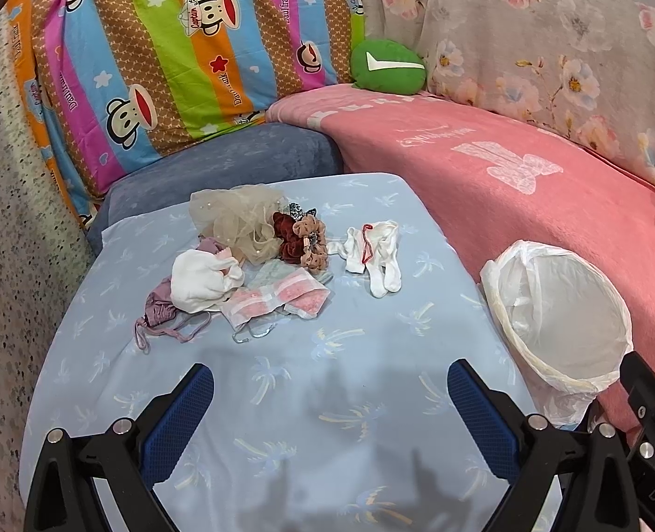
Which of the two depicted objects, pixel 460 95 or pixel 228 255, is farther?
pixel 460 95

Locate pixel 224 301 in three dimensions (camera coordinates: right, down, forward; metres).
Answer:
(-0.125, 0.042, 0.331)

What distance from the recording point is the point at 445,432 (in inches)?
8.05

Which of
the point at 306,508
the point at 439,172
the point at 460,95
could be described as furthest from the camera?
the point at 460,95

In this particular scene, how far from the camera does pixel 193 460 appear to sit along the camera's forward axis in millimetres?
197

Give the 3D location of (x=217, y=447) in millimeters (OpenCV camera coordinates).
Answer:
(-102, 164, 208)

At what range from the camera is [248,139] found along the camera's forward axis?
2.956ft

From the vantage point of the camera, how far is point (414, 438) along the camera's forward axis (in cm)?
20.5

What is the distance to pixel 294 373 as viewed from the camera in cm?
26.4

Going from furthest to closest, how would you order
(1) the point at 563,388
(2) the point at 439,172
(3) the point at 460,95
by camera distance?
(3) the point at 460,95 > (2) the point at 439,172 > (1) the point at 563,388

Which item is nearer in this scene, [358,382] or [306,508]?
[306,508]

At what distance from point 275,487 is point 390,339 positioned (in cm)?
18.4

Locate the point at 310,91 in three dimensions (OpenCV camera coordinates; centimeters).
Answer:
(-7.2, -74.5, 105.9)

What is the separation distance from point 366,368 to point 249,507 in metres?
0.17

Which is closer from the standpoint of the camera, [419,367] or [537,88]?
[419,367]

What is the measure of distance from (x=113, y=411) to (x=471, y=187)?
650 millimetres

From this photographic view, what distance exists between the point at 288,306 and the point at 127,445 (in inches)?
10.11

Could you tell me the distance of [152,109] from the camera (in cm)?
73.2

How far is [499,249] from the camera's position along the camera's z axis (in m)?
0.46

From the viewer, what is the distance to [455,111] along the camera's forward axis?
0.82m

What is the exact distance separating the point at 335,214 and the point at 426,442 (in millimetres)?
361

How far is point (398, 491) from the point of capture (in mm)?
172

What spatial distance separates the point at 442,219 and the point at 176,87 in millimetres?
930
